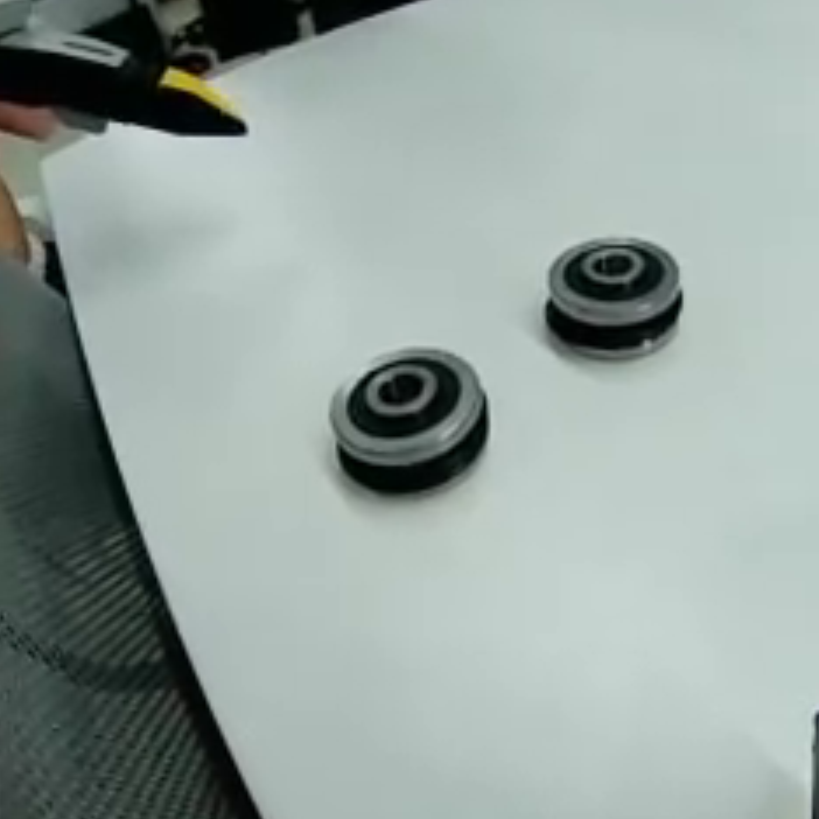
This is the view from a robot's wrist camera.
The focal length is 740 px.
Is the breadth of the wheels @ (414, 418) smaller than 0.08 meters? Write 1 for yes and 0 for no.

1

